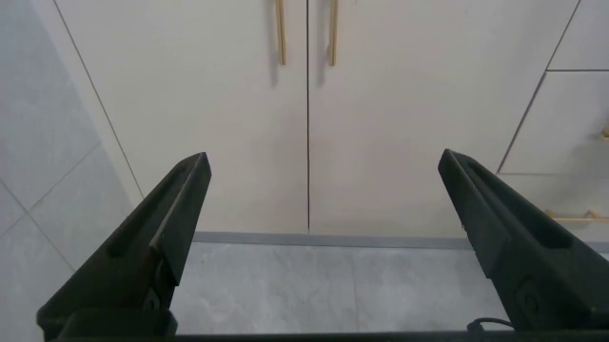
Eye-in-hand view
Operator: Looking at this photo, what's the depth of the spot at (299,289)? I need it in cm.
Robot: 79.4
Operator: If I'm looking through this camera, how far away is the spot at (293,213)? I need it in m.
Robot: 0.754
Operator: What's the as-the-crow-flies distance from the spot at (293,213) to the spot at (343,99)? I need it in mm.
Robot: 313
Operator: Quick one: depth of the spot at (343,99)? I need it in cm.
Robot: 56.5
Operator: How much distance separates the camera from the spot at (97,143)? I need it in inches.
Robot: 24.5
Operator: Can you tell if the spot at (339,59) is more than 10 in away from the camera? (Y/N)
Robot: Y
